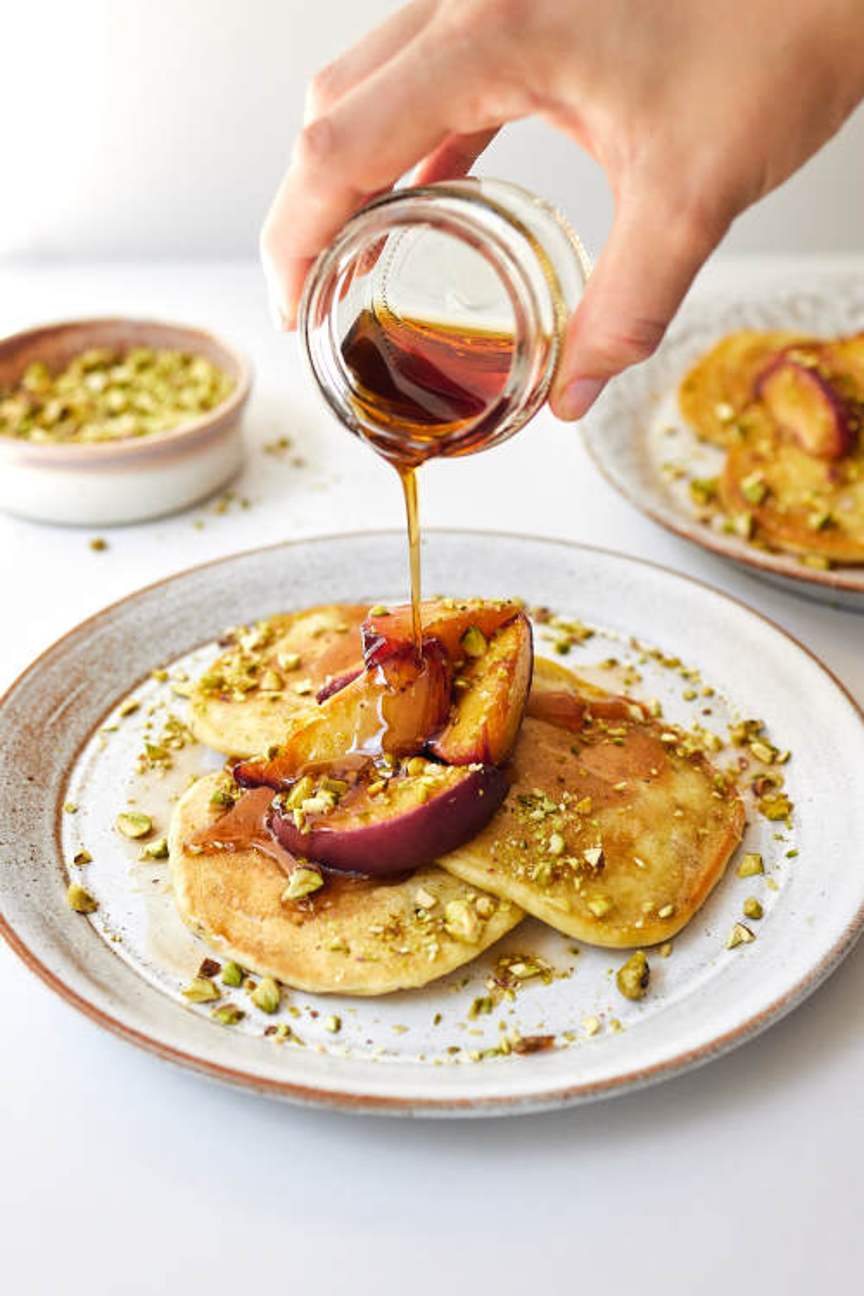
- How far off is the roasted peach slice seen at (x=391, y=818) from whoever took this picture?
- 505 millimetres
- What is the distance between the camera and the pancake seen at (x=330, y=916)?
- 508 millimetres
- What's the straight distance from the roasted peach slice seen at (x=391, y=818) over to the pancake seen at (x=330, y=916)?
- 30 millimetres
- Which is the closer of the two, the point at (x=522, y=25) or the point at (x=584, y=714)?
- The point at (x=522, y=25)
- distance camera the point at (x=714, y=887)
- 527 millimetres
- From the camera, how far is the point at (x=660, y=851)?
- 525 millimetres
